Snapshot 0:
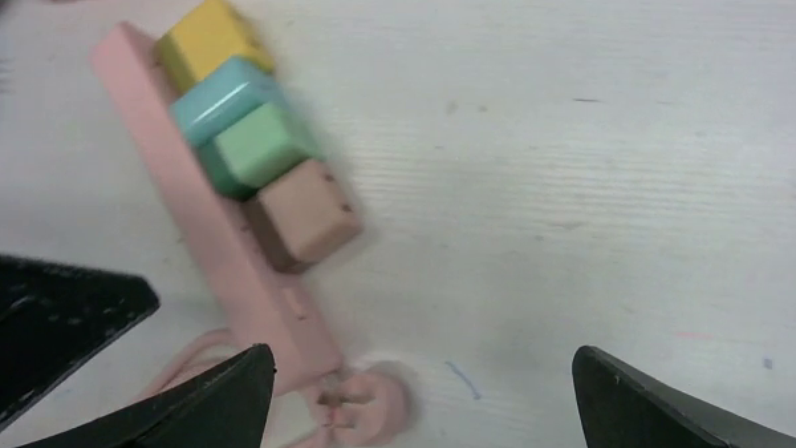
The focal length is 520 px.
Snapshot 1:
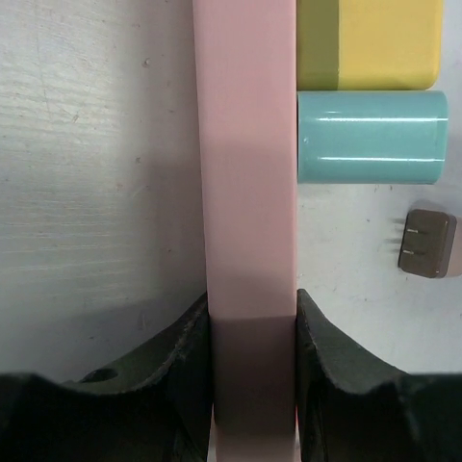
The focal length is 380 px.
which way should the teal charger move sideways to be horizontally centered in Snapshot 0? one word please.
right
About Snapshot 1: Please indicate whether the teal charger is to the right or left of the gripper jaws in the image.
right
